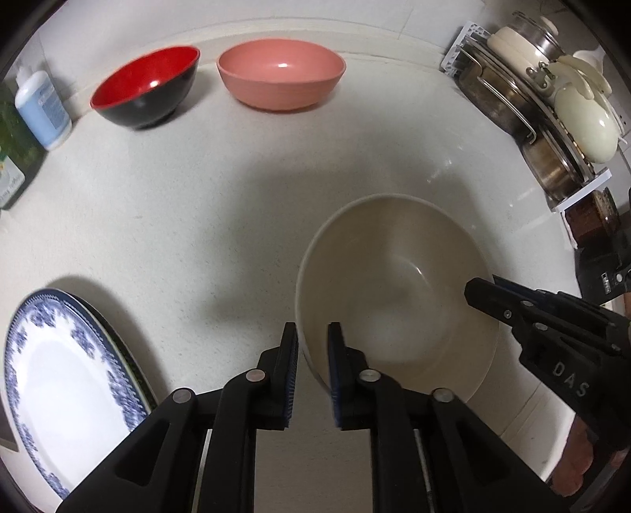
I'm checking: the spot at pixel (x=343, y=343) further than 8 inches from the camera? No.
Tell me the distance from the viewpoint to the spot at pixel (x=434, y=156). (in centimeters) It's about 22.0 centimeters away.
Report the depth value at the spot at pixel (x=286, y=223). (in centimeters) Maybe 16.6 centimeters.
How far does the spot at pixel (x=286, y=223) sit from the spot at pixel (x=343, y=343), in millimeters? Close to 101 millimeters.
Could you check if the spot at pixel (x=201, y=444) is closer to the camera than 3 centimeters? No.
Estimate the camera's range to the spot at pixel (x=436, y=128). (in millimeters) Somewhere near 242 millimeters.
